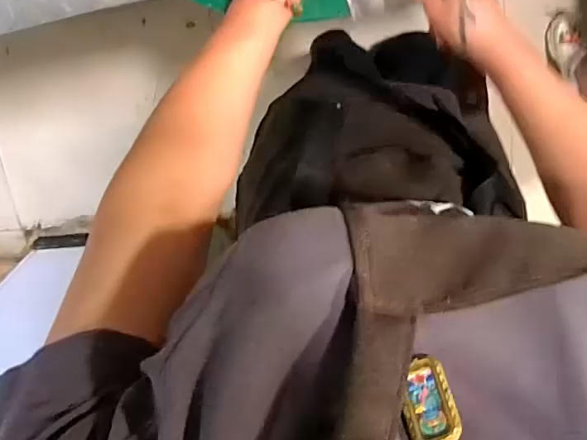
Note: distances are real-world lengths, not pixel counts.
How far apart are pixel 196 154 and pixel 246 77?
80 mm

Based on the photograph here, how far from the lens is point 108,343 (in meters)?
0.224

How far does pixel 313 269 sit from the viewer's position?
0.690 ft

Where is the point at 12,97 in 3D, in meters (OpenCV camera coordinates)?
(-0.904, -0.364, 1.425)

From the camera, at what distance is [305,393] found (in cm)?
18.6

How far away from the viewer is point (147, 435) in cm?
17.7

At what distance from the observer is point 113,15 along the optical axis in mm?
1300

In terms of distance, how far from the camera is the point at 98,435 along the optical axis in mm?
179

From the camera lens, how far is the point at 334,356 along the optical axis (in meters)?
0.195

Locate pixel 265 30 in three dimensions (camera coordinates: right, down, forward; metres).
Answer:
(-0.023, -0.155, 0.399)

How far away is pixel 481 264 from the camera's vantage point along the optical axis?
20.9 centimetres

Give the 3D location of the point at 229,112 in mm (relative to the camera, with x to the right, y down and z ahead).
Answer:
(-49, -81, 378)

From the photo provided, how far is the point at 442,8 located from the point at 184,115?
0.233 metres

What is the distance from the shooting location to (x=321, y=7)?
45.5cm
